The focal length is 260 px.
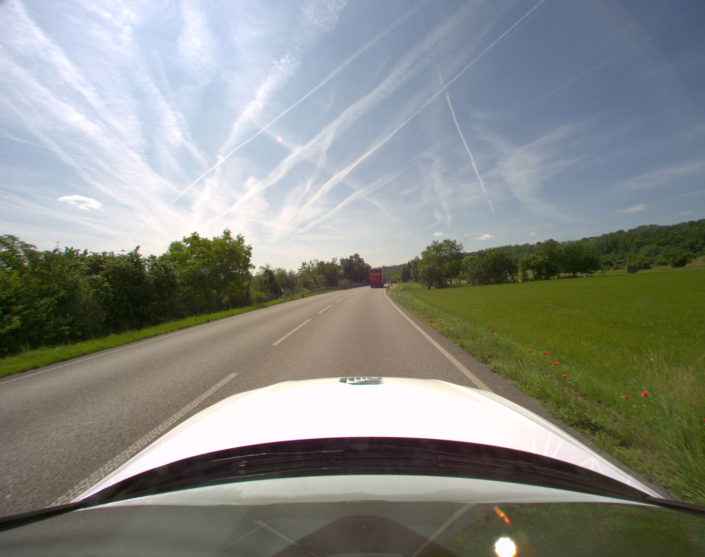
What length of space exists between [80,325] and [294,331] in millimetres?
6854

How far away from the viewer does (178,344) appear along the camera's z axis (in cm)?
660

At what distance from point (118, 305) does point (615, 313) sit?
925 inches

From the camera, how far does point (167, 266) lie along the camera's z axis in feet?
44.1

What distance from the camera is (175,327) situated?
8.99 m

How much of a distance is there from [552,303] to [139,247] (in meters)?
25.4

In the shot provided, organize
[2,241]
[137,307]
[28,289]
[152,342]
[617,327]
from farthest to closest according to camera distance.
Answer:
[2,241], [137,307], [617,327], [28,289], [152,342]

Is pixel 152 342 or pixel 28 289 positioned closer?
pixel 152 342

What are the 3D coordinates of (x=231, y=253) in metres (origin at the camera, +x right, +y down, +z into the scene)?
(-8.51, -1.55, 17.86)

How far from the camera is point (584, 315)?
1387 centimetres

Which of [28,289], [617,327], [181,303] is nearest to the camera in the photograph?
[28,289]

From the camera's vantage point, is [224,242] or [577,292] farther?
[577,292]

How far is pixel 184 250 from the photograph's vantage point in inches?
687

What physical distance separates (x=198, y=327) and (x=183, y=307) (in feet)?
20.2

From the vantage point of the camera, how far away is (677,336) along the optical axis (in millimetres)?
8875

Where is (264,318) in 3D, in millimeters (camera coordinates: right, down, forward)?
(-3901, 1699, 11027)

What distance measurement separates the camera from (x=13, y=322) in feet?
22.5

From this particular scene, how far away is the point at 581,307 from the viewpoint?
16.5 metres

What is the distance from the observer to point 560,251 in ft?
215

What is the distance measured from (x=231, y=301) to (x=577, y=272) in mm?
77510

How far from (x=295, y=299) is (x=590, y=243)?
74415 mm

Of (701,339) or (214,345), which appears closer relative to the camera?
(214,345)

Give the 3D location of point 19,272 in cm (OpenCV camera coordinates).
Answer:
(-1143, -16, 891)
